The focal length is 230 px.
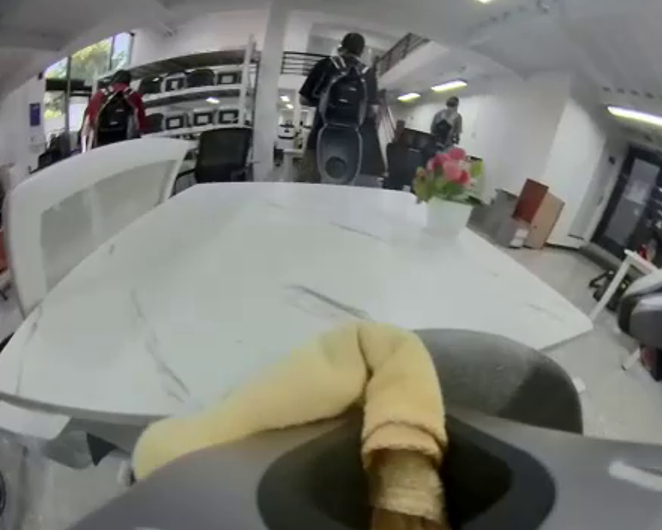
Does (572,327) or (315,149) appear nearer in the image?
(572,327)

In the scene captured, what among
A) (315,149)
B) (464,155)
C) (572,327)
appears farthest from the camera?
(315,149)

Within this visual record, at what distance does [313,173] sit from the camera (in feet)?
5.712

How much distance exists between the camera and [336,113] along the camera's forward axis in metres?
1.491

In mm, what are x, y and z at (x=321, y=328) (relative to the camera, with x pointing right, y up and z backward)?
(-9, -50, -177)

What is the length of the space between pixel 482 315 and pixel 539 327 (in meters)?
0.071

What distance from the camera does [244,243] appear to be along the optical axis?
31.6 cm

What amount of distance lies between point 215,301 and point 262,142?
3229mm

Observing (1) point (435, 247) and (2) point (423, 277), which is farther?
(1) point (435, 247)

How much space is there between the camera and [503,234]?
278.3 cm

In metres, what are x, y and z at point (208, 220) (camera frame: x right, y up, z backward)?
(-0.217, 0.080, -0.399)

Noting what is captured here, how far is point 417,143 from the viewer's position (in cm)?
174.4

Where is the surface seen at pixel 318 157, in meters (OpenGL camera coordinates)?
(-0.112, 0.755, -1.579)

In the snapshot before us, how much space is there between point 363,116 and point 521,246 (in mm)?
3001

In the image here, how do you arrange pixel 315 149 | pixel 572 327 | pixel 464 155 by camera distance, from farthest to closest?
pixel 315 149
pixel 464 155
pixel 572 327

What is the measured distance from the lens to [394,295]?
217mm

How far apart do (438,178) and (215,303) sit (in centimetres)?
35.8

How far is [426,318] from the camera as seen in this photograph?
0.614 feet

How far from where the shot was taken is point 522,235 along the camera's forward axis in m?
2.582

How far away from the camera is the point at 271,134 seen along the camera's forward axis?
289.7cm

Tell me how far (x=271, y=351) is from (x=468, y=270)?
26.5 cm

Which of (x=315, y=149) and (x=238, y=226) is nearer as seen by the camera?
(x=238, y=226)

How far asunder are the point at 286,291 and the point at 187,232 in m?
0.238
